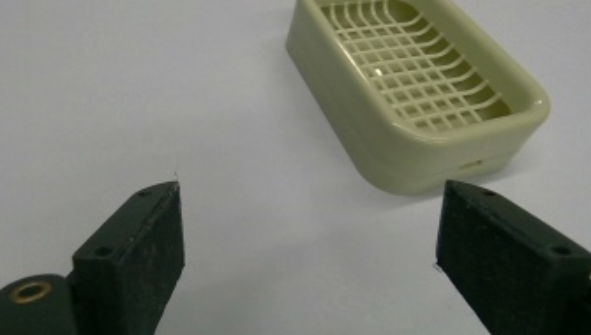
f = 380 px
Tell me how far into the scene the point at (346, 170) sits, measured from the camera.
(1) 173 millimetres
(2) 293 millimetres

(1)

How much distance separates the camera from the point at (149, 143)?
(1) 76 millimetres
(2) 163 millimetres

(2)

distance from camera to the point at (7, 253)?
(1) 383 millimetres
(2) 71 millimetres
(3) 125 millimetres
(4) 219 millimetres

(3)

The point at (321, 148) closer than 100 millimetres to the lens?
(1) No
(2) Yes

(1)

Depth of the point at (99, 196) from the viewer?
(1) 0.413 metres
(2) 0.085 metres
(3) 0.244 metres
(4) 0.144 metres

(4)

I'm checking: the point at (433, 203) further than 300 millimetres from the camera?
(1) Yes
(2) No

(2)

